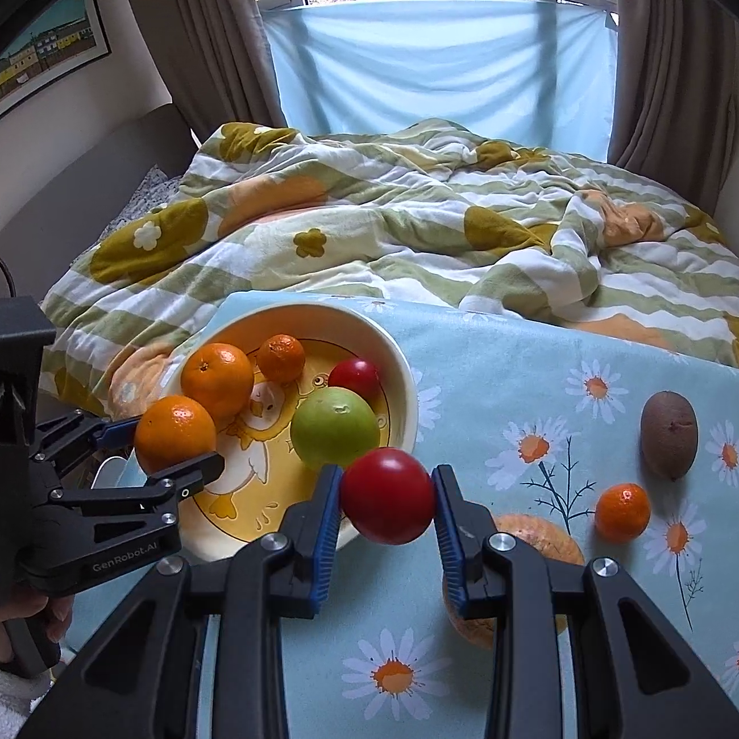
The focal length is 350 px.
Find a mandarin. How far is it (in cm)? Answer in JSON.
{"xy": [176, 430], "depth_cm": 18.0}
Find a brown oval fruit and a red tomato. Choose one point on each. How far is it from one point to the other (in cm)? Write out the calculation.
Brown oval fruit: at (668, 432), depth ~ 17.2 cm
Red tomato: at (387, 496), depth ~ 10.0 cm
Difference across the image ~ 18.6 cm
Depth difference = 17.2 - 10.0 = 7.2 cm
Total distance = sqrt(difference across the image**2 + depth difference**2) = sqrt(18.6**2 + 7.2**2) = 19.9 cm
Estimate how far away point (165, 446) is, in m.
0.174
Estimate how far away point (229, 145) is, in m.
0.763
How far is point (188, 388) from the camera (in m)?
0.223
